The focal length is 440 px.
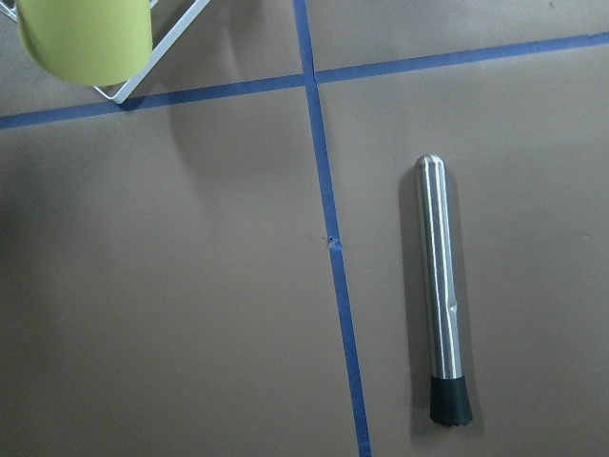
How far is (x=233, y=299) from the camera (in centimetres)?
35.7

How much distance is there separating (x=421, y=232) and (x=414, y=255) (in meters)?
0.020

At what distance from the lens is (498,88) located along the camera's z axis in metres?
0.361

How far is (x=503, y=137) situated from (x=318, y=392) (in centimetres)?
25.7

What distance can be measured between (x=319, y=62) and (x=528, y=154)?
0.612 ft

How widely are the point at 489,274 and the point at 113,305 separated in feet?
1.000

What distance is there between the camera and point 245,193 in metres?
0.357

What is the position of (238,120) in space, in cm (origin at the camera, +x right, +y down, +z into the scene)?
(-5.4, -8.9, 35.6)

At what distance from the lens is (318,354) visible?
35.9cm

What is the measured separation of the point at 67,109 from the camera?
1.157 feet

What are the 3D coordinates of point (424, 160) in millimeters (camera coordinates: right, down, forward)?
(94, -56, 348)

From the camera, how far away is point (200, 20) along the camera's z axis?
355 millimetres

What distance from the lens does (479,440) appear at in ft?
1.187

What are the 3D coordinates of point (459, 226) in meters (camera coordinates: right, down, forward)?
(0.126, -0.004, 0.361)

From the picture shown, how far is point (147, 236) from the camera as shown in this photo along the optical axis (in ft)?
1.165

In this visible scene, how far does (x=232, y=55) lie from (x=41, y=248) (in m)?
0.218

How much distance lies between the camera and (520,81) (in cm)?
36.1

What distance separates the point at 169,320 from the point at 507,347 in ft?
0.904
